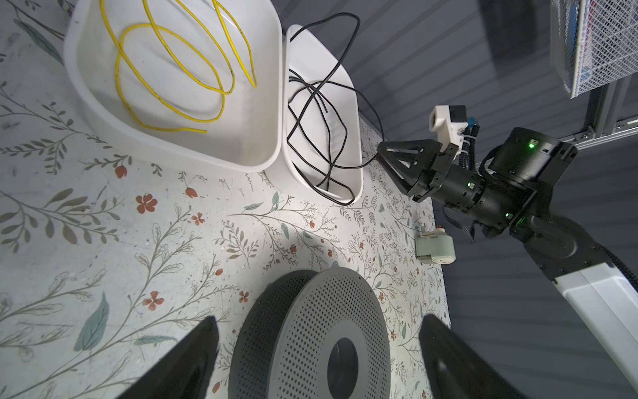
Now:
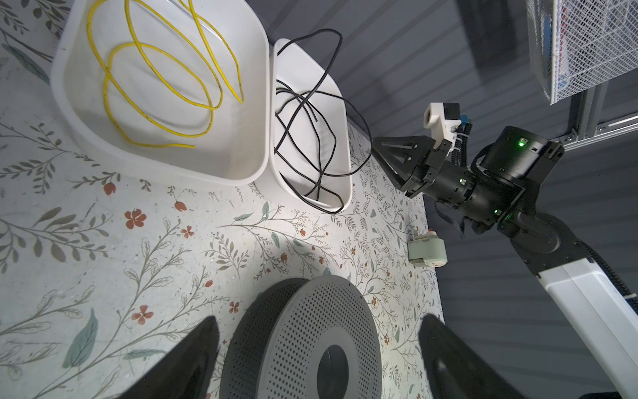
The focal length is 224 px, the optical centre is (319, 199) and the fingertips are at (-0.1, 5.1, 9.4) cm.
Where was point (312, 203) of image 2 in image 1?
[325, 194]
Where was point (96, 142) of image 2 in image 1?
[110, 121]
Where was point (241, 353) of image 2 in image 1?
[250, 343]
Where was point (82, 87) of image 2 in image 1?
[94, 66]
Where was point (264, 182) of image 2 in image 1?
[274, 171]
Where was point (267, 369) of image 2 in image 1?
[279, 359]
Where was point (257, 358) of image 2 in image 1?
[266, 348]
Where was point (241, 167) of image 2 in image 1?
[252, 154]
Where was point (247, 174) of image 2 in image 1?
[259, 161]
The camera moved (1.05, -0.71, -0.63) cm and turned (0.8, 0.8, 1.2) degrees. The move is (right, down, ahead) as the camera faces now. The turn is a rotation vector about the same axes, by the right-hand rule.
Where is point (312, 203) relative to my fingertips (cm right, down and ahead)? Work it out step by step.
Same point in image 1: (325, 194)
Lens distortion: small, but non-square pixels can throw off triangulation
Depth by eye ≈ 27.3 cm
Right of the camera = (x - centre x) * depth / focal length = (312 - 319) * 27.3 / 224 = -0.9 cm
Down from the camera = (y - centre y) * depth / focal length = (203 - 199) * 27.3 / 224 = 0.5 cm
From the fingertips = (right, down, depth) - fingertips = (-0.9, 0.5, 27.3) - (-0.1, 5.1, 9.4) = (-0.8, -4.6, 17.9) cm
Between the fingers? no
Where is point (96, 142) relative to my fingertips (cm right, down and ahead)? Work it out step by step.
Same point in image 1: (110, 121)
Lens distortion: small, but non-square pixels can throw off triangulation
Depth by eye ≈ 14.8 cm
Right of the camera ≈ -14.8 cm
Down from the camera ≈ -3.6 cm
From the fingertips = (right, down, depth) - fingertips = (-14.8, -3.6, 14.8) - (-0.1, 5.1, 9.4) = (-14.7, -8.7, 5.4) cm
Between the fingers? no
